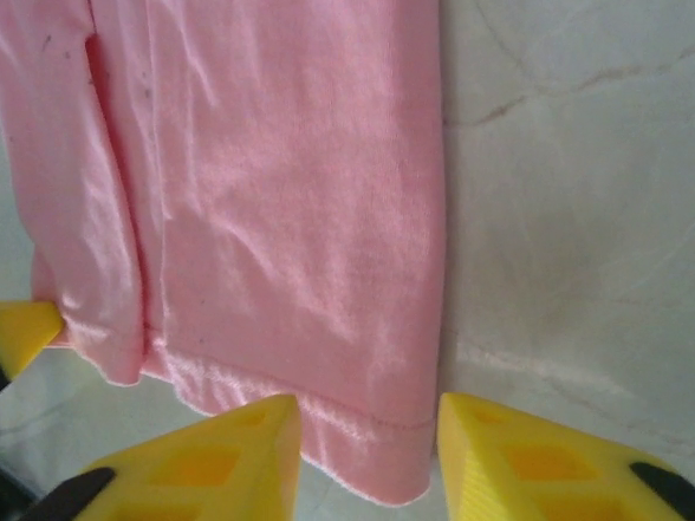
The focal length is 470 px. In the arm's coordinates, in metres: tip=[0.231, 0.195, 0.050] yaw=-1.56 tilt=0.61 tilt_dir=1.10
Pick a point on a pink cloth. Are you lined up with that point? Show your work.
Pink cloth: at (220, 122)
Where the gripper would land if it went straight down: (442, 350)
Error right in the picture: about -0.082 m
Error up in the picture: about 0.063 m
Picture right, in the arm's axes = (cos(yaw), sin(yaw)) = (cos(-1.56), sin(-1.56)) = (0.011, -1.000)
Picture up, in the arm's axes = (-sin(yaw), cos(yaw)) = (1.000, 0.011)
Move = error right * picture right + error up * picture up = -0.082 * (0.011, -1.000) + 0.063 * (1.000, 0.011) = (0.062, 0.083) m
Target = tip + move = (0.231, 0.195) + (0.062, 0.083) = (0.293, 0.278) m
Distance to move = sqrt(0.062^2 + 0.083^2) = 0.104 m
Lined up (within 0.02 m)? 0.104 >= 0.02, so no
